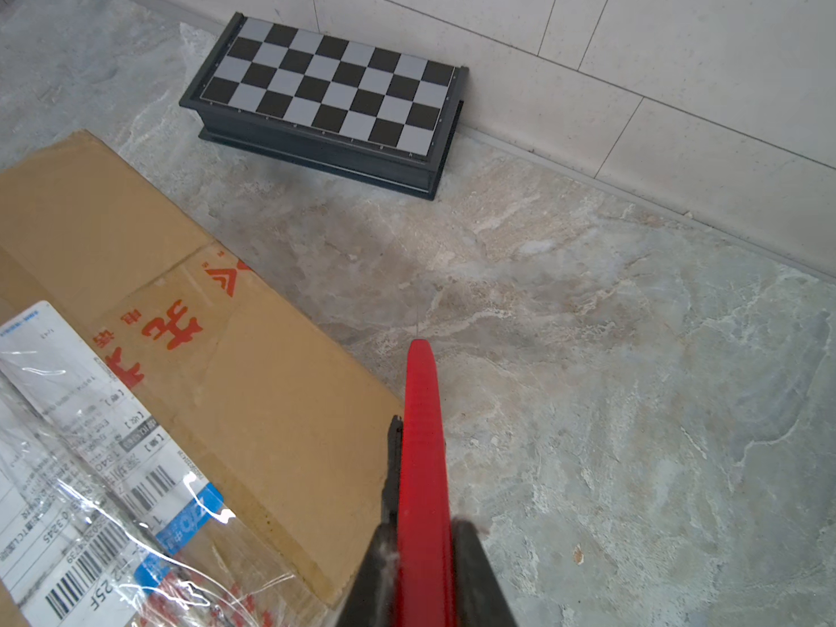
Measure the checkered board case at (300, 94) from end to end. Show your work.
True size ≈ 25.0 cm
Endpoints: (201, 69), (453, 134)
Size in the image = sqrt((453 - 201)^2 + (134 - 69)^2) = 260 px
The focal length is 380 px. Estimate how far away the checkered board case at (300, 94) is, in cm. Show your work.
Depth = focal length * true size / size in the image = 380 * 25.0 / 260 = 36.5 cm
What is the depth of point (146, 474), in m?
0.162
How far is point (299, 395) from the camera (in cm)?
18.3
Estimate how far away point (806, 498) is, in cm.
29.3
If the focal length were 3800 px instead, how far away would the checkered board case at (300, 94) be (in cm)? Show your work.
Depth = focal length * true size / size in the image = 3800 * 25.0 / 260 = 365.4 cm
